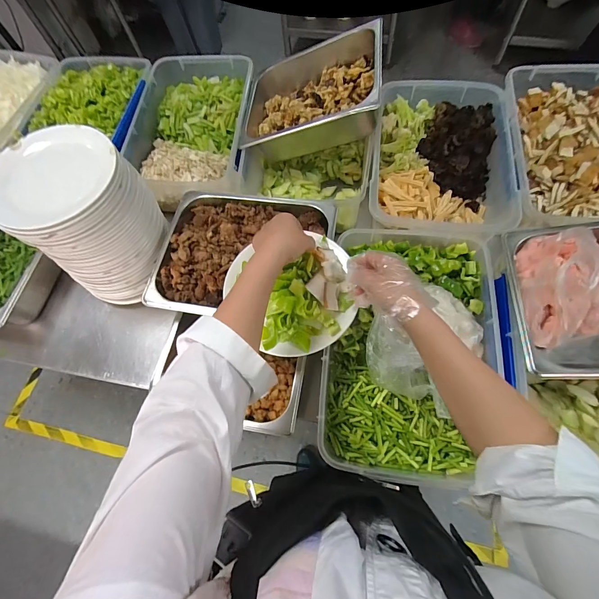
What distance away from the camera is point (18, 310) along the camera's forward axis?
2.307ft

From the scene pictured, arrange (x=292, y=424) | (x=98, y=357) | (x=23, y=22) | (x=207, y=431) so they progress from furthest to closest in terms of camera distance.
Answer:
1. (x=23, y=22)
2. (x=98, y=357)
3. (x=292, y=424)
4. (x=207, y=431)

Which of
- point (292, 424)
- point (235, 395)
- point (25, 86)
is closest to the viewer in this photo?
point (235, 395)

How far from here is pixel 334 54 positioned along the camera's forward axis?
796 mm

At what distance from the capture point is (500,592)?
0.770 feet

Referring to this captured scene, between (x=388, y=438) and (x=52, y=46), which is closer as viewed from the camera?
(x=388, y=438)

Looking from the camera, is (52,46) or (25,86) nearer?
(25,86)

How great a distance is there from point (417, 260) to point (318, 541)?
1.630 feet

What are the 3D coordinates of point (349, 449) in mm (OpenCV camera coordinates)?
(80, 242, 540)

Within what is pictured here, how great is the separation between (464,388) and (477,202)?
54.7 cm

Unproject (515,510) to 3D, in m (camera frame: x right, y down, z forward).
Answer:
(0.184, 0.180, 0.286)

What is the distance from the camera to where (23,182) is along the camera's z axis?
22.03 inches

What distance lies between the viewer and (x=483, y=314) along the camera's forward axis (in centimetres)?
58.6

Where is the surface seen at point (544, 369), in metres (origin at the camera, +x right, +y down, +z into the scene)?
(0.374, 0.108, 0.511)

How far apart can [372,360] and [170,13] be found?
2.440 metres

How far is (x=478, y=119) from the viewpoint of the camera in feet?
2.481

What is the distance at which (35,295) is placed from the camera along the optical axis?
739 millimetres

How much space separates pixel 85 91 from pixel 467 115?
3.048 feet

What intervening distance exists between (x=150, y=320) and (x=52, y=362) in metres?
0.223

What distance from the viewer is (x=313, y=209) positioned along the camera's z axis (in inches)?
25.35

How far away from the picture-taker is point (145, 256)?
2.211 ft

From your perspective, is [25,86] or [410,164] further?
[25,86]

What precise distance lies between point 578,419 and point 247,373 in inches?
21.76
